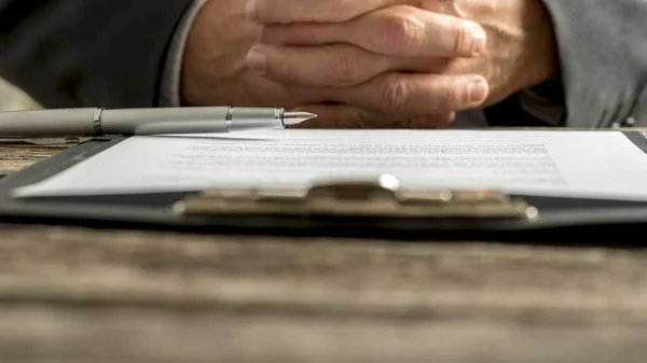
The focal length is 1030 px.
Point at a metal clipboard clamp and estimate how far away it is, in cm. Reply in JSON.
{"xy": [358, 200], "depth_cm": 30.3}
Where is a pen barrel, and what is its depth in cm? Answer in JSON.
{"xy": [190, 120], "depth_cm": 42.0}
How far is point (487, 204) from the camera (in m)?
0.300
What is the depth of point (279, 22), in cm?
51.4
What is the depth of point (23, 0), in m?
0.569
